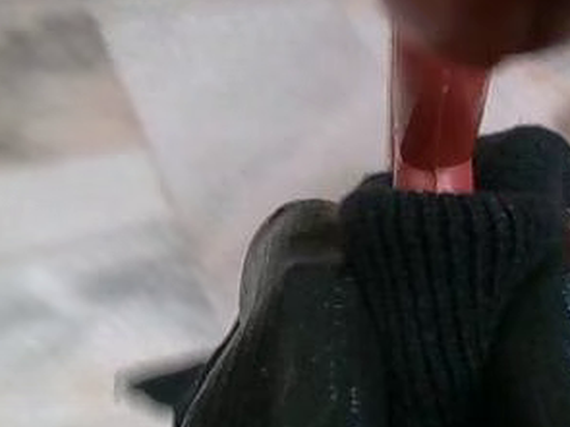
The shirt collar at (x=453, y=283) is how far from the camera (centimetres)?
The camera is separated from the shirt collar at (x=453, y=283) by 7.0 centimetres.
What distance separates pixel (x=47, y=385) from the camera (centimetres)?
Measured from the camera, pixel (x=47, y=385) is 85.0 centimetres away.
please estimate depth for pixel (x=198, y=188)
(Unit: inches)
From the viewpoint of this photo, pixel (x=198, y=188) is 37.4 inches away.
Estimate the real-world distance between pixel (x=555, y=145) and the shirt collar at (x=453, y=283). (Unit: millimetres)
The real-world distance between pixel (x=555, y=145) and the shirt collar at (x=453, y=283) is approximately 36 millimetres.
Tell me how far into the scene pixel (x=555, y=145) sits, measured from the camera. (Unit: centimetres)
Relative to the camera, pixel (x=555, y=145) sits at a depth of 9.6 centimetres.
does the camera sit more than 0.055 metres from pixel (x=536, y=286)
Yep
